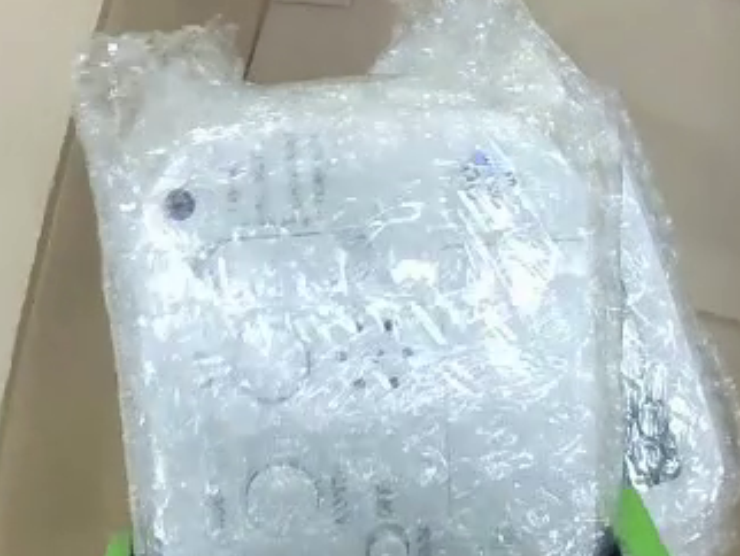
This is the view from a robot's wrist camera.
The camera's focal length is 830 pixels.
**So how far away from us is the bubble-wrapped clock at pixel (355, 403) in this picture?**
around 11.6 cm

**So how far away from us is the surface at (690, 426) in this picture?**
around 23.2 cm

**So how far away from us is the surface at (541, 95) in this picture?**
around 12.1 cm

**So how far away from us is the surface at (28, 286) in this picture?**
around 23.1 cm

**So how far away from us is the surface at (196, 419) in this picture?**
around 11.5 cm

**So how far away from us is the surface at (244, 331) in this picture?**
around 11.4 cm

